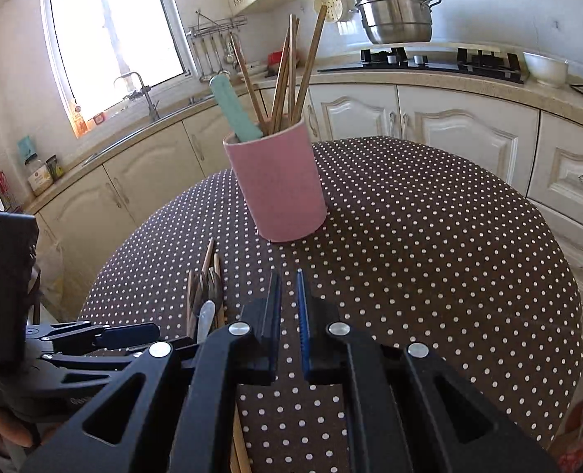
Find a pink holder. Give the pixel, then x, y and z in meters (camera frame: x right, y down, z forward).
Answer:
(277, 184), at (-0.013, -0.046, 0.220)

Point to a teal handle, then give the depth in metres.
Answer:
[235,110], 0.232 metres

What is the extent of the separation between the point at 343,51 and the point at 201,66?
0.95 m

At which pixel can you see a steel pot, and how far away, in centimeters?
(394, 15), 56.0 centimeters

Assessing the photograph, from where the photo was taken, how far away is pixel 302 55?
1477mm

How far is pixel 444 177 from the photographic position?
0.27 m

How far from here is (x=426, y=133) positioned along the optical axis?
0.58 meters

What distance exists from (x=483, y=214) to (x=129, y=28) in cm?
204.5

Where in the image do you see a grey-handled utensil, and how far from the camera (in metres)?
(205,315), 0.200 metres

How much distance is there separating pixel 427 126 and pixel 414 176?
410mm

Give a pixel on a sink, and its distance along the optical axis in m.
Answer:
(130, 135), 0.970 m

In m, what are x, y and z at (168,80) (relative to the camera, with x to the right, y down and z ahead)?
(-0.851, -1.057, 1.350)

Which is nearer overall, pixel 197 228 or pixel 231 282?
pixel 231 282

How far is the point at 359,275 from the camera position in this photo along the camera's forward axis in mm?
206

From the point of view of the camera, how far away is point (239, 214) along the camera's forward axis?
0.32m

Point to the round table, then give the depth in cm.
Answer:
(431, 250), 20.0 cm

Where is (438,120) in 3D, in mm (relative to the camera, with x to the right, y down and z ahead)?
(383, -291, 526)

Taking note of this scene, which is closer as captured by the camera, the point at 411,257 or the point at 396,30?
the point at 411,257

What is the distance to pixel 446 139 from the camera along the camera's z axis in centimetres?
54.0

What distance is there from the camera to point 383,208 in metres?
0.26

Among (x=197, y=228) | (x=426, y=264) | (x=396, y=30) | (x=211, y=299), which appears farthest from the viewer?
(x=396, y=30)

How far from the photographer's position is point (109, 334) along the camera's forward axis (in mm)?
159

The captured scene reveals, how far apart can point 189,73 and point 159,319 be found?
1.80 m
